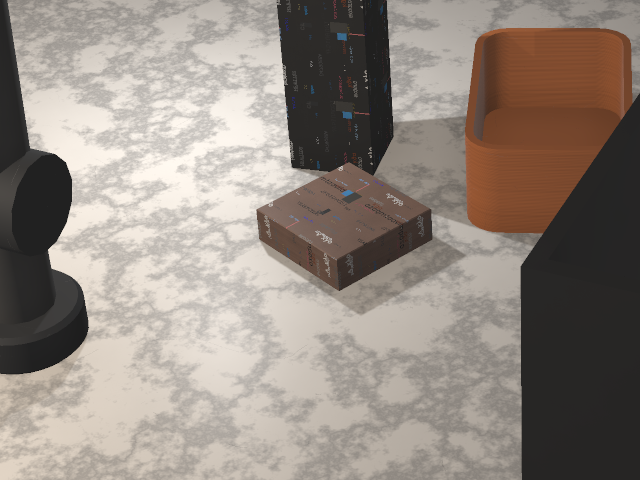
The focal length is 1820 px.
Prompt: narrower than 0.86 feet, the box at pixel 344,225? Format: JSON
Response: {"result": true}

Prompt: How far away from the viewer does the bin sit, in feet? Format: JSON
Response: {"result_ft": 5.4}

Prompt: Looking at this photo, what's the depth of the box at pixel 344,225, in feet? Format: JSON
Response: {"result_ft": 4.8}

